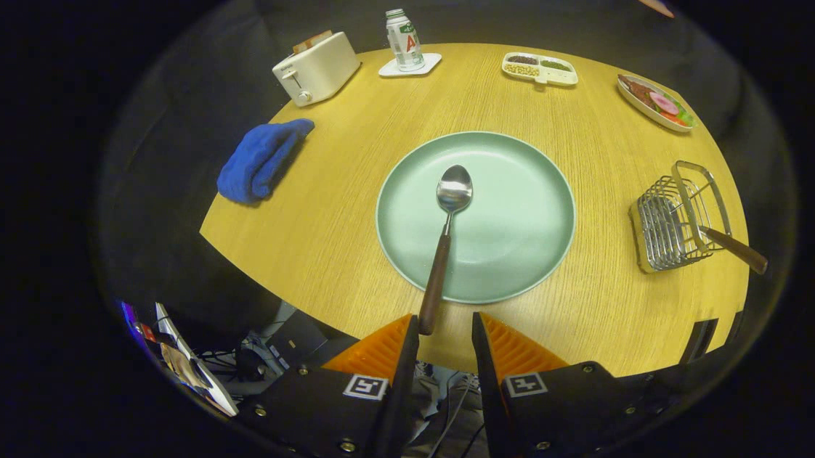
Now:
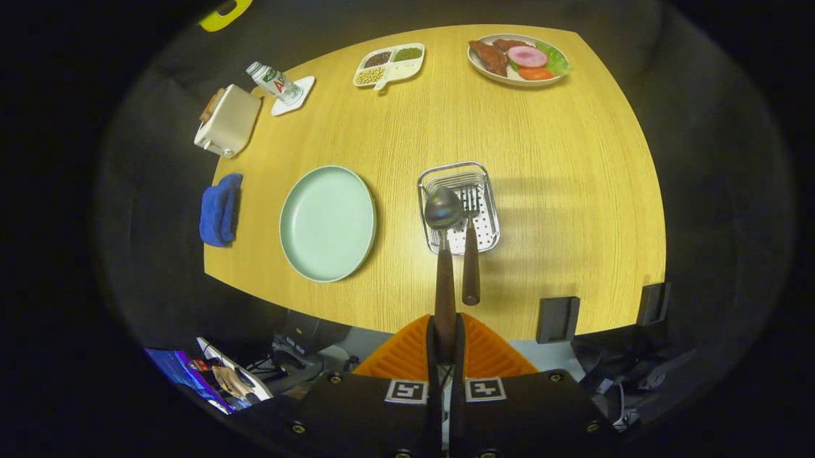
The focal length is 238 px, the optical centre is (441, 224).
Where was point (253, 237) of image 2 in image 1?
[298, 203]
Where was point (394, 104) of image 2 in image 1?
[557, 103]
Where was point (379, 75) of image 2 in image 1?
[533, 72]
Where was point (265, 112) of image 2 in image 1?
[367, 72]
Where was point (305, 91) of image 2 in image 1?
[430, 64]
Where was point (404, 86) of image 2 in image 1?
[562, 91]
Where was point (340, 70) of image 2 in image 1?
[472, 57]
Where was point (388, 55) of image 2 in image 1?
[535, 60]
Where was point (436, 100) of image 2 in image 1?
[601, 114]
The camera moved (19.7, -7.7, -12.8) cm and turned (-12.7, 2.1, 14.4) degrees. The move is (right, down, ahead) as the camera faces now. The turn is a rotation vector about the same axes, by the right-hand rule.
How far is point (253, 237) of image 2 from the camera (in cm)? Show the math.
Match in image 1: (298, 203)
Lens distortion: too large to triangulate
Depth ≈ 40.8 cm
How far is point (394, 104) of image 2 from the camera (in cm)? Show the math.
Match in image 1: (557, 103)
Lens distortion: too large to triangulate
Depth ≈ 37.9 cm
